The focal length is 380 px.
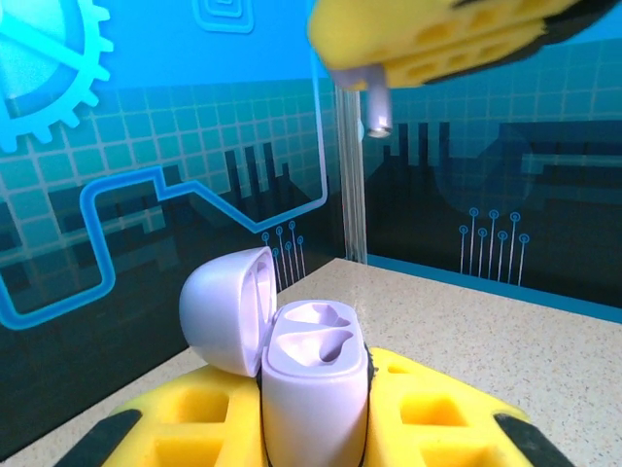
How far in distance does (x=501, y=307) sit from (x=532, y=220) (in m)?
0.167

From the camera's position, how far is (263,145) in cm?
68.9

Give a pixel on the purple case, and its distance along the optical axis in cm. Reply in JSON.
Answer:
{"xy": [317, 388], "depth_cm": 6.2}

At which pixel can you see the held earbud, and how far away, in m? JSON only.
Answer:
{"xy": [373, 102], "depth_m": 0.105}

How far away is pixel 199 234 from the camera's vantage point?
61.2cm

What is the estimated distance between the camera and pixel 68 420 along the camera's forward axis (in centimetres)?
49.3

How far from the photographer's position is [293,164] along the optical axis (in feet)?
2.468

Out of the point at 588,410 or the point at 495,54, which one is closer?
the point at 495,54

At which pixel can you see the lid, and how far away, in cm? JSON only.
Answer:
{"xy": [227, 307], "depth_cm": 6.5}

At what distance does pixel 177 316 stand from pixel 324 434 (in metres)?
0.587

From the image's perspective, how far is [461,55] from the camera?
0.112m

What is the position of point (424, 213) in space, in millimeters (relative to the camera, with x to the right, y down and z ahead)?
(240, -41, 802)

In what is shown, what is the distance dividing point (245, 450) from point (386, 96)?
0.301 ft

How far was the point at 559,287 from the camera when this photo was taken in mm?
670

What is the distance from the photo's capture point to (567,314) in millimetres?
603

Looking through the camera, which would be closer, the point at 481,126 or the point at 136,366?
the point at 136,366

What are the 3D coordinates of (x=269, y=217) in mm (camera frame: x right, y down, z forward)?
(-79, -30, 725)

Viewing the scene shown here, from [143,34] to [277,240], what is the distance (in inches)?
16.00

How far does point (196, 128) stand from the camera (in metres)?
0.583

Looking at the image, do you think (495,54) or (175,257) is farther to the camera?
(175,257)
